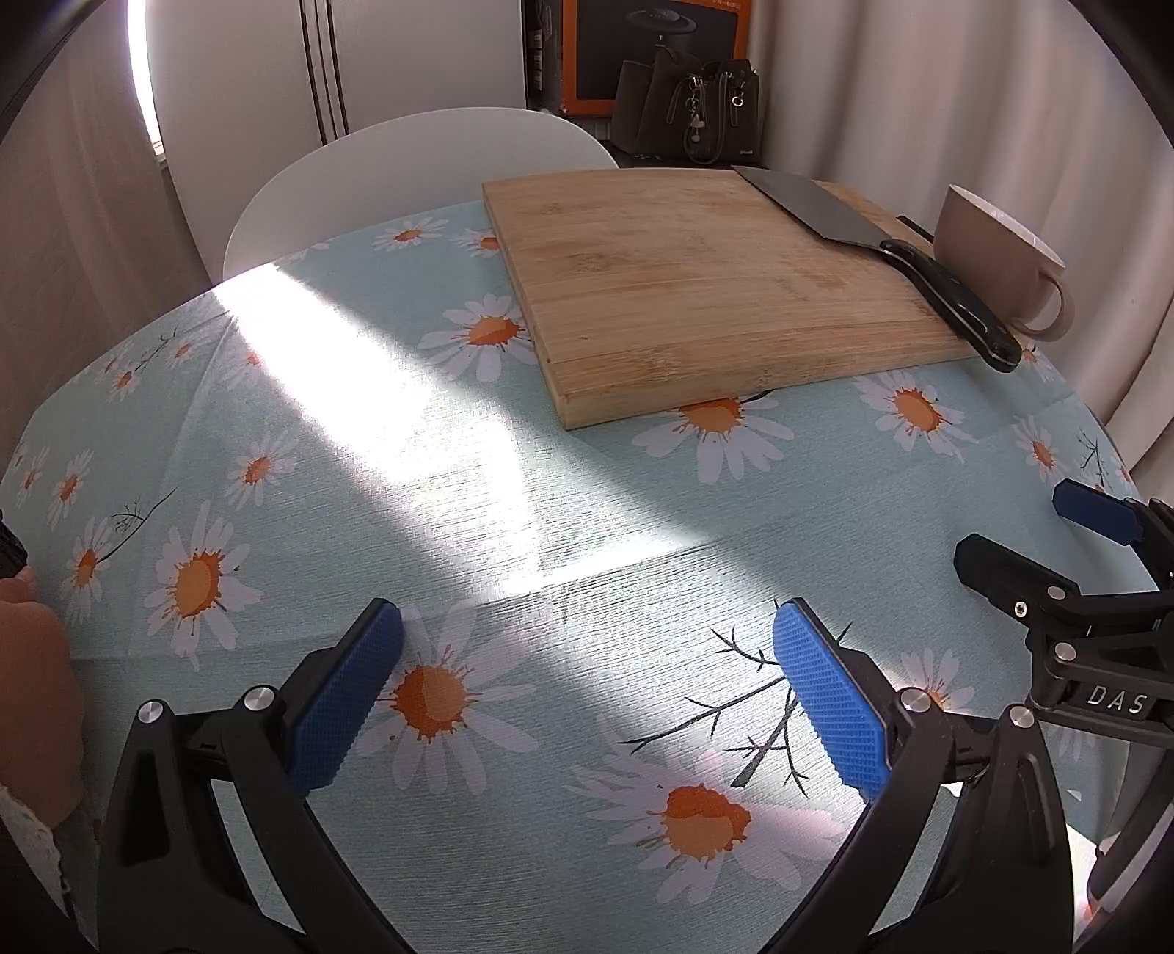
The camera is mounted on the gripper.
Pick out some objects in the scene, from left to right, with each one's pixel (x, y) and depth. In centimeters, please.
1. white chair: [378, 173], 31.6 cm
2. wooden cutting board: [639, 291], 18.0 cm
3. dark handbag: [678, 107], 60.3 cm

